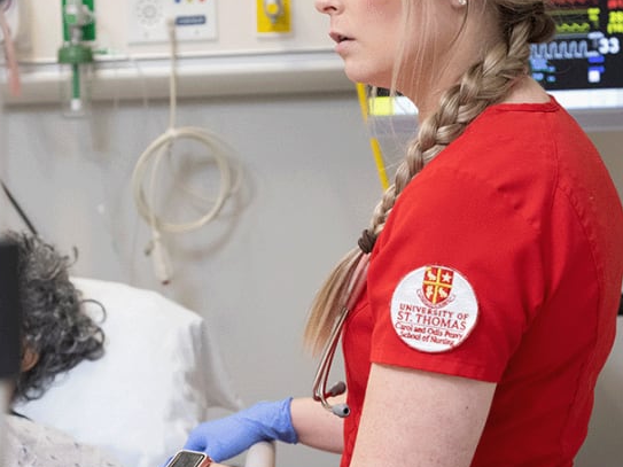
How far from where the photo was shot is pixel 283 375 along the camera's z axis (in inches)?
103

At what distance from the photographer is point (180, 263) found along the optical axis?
259cm

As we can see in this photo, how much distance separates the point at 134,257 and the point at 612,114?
111 centimetres

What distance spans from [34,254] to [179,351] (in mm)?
349

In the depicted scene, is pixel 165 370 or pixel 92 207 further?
pixel 92 207

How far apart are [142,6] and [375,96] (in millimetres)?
761

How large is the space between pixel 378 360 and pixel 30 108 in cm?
179

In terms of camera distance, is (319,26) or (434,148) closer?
(434,148)

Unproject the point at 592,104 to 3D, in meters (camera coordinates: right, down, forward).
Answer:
(0.57, -0.26, 2.30)

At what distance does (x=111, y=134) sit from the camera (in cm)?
255

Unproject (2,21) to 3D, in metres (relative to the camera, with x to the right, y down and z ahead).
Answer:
(-0.65, -0.45, 2.25)

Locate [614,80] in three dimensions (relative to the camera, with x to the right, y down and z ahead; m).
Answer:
(0.62, -0.31, 2.30)

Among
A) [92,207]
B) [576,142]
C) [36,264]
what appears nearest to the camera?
[576,142]

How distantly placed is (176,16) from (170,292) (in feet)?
2.13

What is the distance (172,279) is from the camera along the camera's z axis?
2580 millimetres

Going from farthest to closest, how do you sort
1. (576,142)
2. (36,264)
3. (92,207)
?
1. (92,207)
2. (36,264)
3. (576,142)

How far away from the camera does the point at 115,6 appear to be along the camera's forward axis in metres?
2.39

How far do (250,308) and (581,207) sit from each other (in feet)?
5.39

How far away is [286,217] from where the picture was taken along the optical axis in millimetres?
2590

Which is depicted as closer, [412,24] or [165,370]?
[412,24]

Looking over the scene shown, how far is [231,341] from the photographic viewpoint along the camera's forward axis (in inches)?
103

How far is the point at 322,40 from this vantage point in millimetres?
2400

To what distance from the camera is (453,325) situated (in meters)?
0.93
